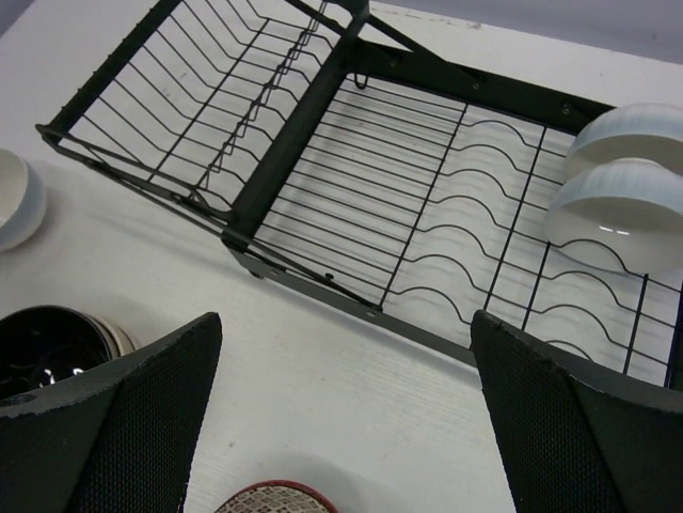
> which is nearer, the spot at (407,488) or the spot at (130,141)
The spot at (407,488).
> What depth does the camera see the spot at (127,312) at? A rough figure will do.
Depth: 43 cm.
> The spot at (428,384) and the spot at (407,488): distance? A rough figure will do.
I get 9 cm.
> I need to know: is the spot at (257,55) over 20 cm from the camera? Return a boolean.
True
